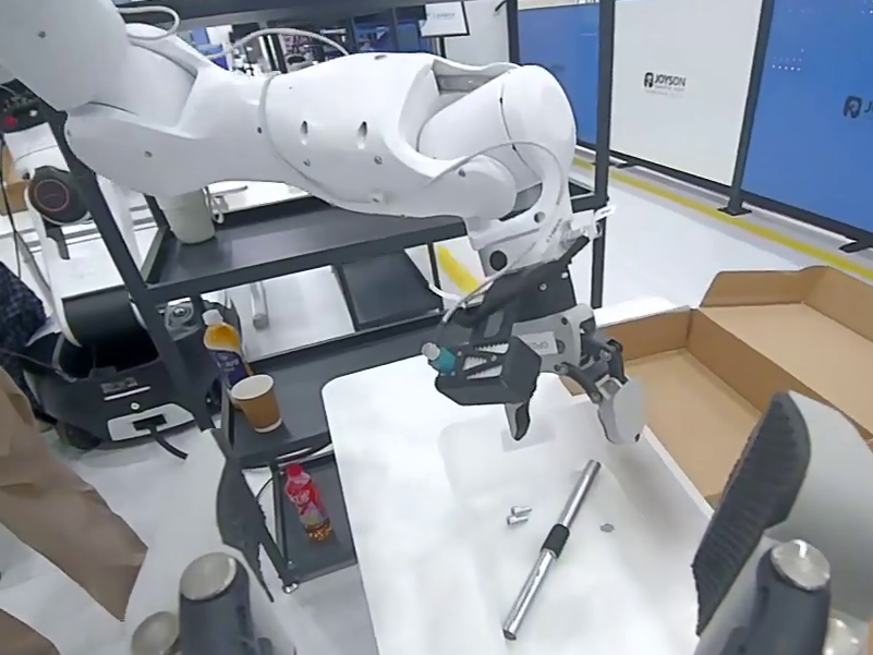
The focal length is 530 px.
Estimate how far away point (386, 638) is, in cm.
42.9
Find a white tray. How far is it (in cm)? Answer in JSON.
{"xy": [444, 631], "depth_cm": 42.9}
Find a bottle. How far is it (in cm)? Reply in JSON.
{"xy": [306, 498], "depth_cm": 117.6}
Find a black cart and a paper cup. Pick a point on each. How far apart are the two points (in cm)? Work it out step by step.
Black cart: pixel (302, 261), depth ≈ 89.6 cm
Paper cup: pixel (253, 401), depth ≈ 107.5 cm
Difference across the image ≈ 30.5 cm
Depth difference = 107.5 - 89.6 = 17.9 cm
Distance = √(difference across the image² + depth difference²) = √(30.5² + 17.9²) = 35.4 cm
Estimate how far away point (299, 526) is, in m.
1.25
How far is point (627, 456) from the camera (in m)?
0.57
